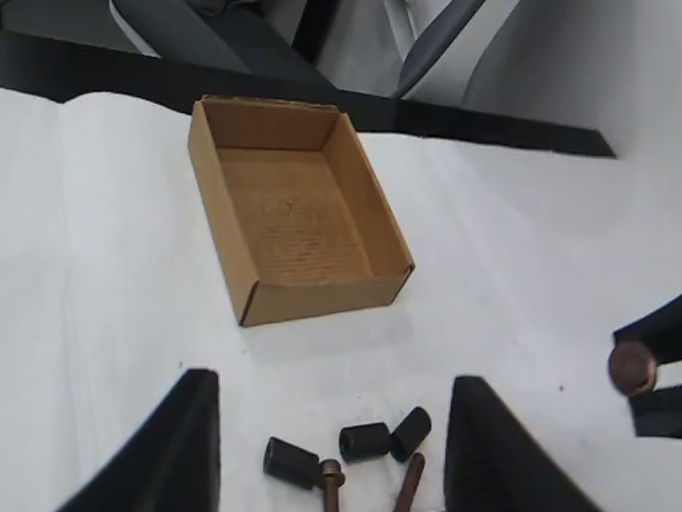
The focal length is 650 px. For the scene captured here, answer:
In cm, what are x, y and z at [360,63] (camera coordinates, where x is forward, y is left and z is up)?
(131.5, -4.0, 39.1)

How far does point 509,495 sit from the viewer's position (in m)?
0.085

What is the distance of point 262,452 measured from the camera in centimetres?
34.9

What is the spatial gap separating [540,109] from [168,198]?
0.610 m

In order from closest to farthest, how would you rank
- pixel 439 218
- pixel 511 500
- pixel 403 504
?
1. pixel 511 500
2. pixel 403 504
3. pixel 439 218

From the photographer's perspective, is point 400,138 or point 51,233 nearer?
point 51,233

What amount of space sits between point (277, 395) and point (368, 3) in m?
1.059

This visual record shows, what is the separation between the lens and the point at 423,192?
556 mm

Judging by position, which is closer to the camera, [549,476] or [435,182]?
[549,476]

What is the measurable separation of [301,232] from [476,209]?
0.181m

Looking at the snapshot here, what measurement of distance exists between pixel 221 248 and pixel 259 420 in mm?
112

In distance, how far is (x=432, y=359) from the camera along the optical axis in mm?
436

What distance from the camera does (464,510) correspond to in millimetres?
103

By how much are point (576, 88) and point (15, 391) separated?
741mm

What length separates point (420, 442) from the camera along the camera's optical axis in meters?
0.377

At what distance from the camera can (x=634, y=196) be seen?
69.1 centimetres

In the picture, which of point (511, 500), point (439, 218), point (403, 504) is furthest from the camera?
point (439, 218)

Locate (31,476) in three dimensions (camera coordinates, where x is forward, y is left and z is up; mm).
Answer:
(301, 140, -99)

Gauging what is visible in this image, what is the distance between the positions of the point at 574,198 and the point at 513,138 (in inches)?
3.69

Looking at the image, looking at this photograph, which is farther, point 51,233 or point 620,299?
point 620,299

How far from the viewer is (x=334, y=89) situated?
61.7 cm

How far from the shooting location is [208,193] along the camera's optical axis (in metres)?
0.431

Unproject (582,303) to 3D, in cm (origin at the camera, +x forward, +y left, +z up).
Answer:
(53.9, -19.5, -3.8)
